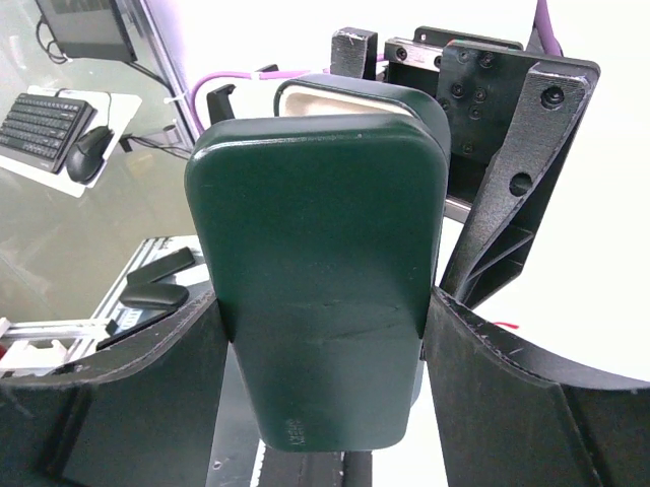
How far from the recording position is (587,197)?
0.833 m

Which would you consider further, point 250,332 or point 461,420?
point 250,332

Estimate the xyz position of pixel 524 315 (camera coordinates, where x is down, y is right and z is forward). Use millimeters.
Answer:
(120, 340, 688)

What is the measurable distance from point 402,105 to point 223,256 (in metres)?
0.075

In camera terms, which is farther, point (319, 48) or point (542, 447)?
point (319, 48)

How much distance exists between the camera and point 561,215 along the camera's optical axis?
0.867 meters

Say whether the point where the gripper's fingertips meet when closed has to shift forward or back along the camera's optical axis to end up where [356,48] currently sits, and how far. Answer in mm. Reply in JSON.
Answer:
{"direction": "forward", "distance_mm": 43}

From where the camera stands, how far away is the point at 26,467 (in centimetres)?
5.2

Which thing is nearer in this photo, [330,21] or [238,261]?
[238,261]

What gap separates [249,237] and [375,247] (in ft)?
0.124

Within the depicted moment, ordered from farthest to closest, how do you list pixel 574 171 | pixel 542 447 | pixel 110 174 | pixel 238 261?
pixel 110 174, pixel 574 171, pixel 238 261, pixel 542 447

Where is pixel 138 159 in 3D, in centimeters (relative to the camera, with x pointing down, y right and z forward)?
(-24.6, -54.4, 112.4)

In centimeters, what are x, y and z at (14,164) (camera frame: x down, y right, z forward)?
(-15.6, -60.2, 75.1)

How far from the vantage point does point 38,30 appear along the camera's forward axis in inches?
30.34

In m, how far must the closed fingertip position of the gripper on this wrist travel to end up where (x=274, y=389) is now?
0.044

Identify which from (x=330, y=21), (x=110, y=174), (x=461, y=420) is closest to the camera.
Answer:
(x=461, y=420)

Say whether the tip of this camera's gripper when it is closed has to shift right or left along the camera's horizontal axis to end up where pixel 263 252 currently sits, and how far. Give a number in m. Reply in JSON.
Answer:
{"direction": "left", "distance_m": 0.019}

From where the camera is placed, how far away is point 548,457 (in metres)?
0.064

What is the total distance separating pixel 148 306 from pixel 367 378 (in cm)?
81.2

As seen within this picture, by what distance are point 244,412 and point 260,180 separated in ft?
2.045

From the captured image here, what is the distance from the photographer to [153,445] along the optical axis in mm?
79

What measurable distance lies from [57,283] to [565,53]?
71.29 inches

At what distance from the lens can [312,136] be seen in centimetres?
10.3

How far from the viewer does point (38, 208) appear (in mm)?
1348

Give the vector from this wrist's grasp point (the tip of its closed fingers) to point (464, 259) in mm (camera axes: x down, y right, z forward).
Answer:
(-11, 62, 29)

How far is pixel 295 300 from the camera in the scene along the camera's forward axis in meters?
0.130

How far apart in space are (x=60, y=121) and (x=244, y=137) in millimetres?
825
